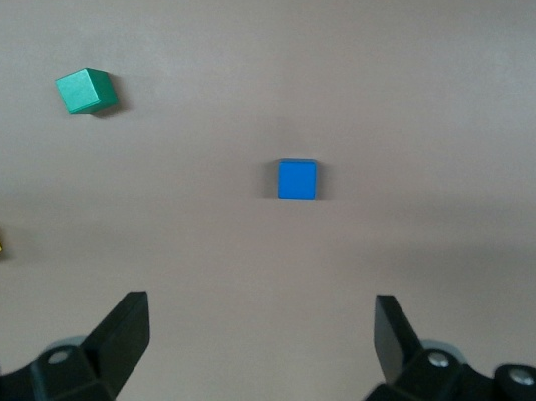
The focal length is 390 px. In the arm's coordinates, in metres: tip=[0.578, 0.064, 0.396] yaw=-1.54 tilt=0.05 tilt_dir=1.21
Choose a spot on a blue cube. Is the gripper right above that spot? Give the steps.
Blue cube: at (298, 178)
Spot straight below the gripper: (294, 183)
Gap right in the image ≈ 0.006 m
Gap up in the image ≈ 0.007 m
Image right, in the arm's axes = (cos(yaw), sin(yaw)) = (cos(-1.54), sin(-1.54)) = (0.031, -1.000)
Image up, in the arm's axes = (-sin(yaw), cos(yaw)) = (1.000, 0.031)
Move = gap right × image right + gap up × image up = 0.006 × (0.031, -1.000) + 0.007 × (1.000, 0.031) = (0.007, -0.006) m
Goal = tip + move = (0.578, 0.064) + (0.007, -0.006) = (0.585, 0.058) m
Distance to move = √(0.007² + (-0.006)²) = 0.009 m
Lined up (within 0.02 m)? 0.009 < 0.02, so yes
